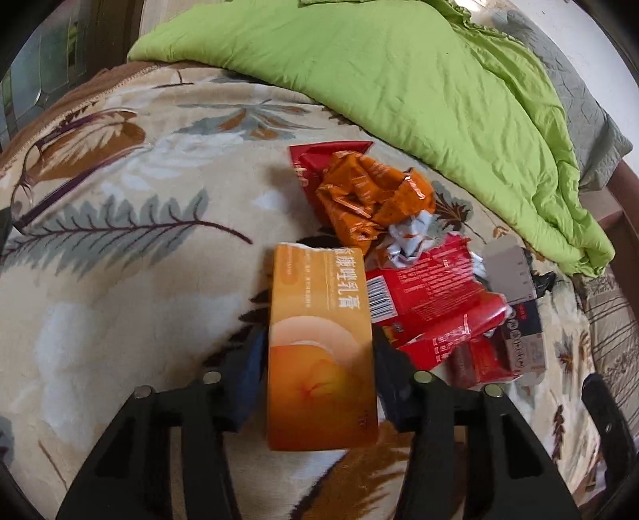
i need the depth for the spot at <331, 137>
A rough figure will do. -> 10 inches
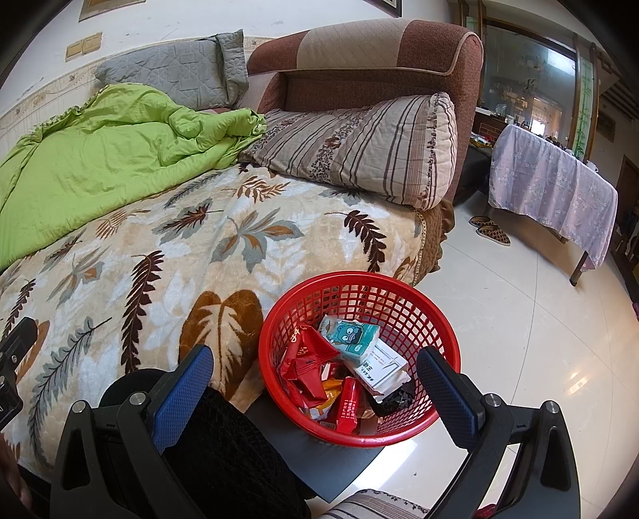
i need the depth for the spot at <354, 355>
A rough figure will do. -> 10 inches
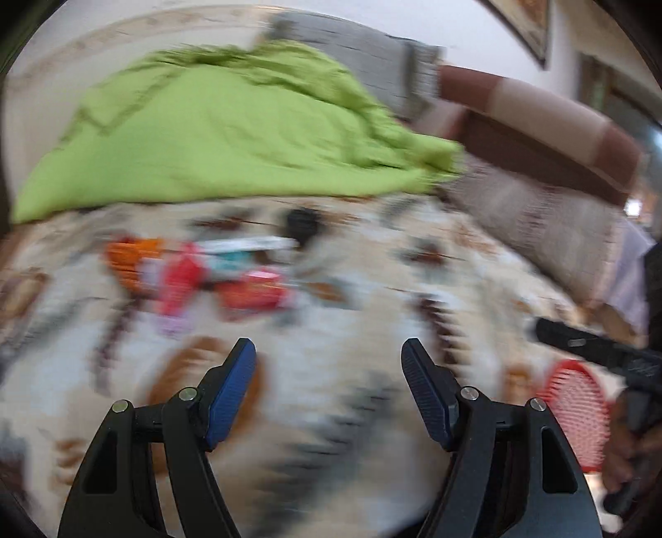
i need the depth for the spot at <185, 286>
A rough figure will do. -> 9 inches
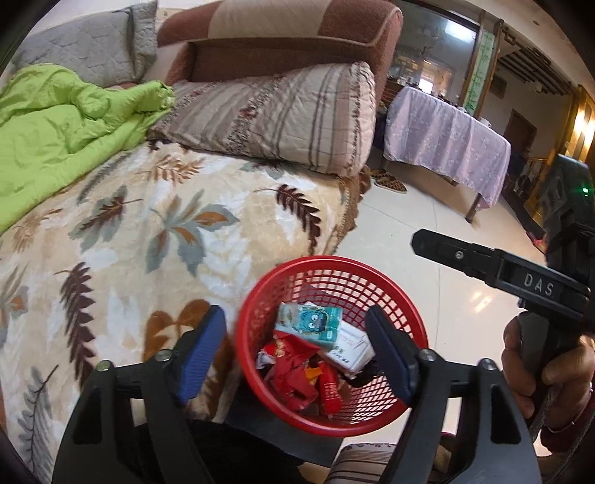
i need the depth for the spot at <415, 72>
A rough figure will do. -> 82 inches
